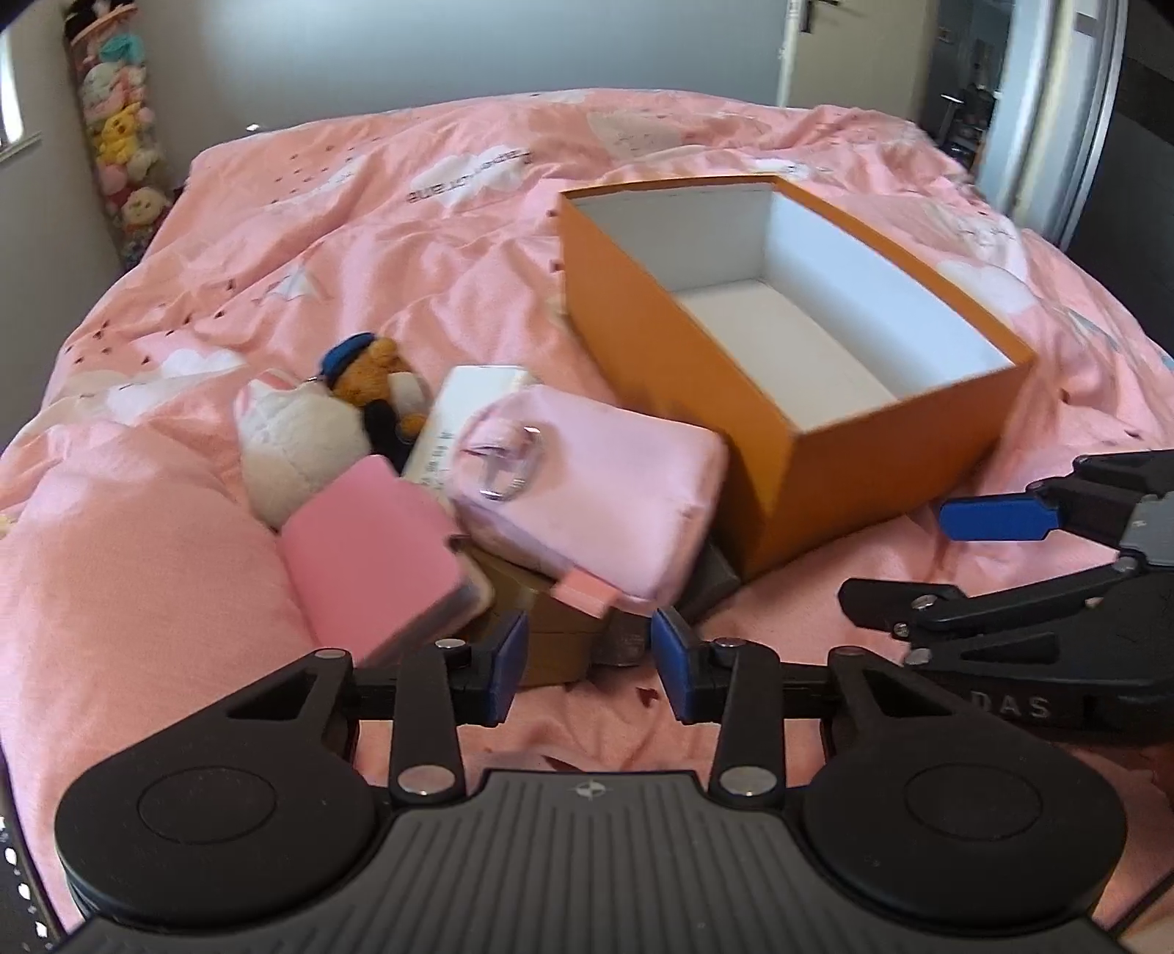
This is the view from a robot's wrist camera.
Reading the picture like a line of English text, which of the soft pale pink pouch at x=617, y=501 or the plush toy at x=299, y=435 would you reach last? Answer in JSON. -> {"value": "the soft pale pink pouch"}
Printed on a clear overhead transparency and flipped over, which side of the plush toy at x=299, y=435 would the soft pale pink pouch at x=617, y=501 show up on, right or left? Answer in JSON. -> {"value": "left"}
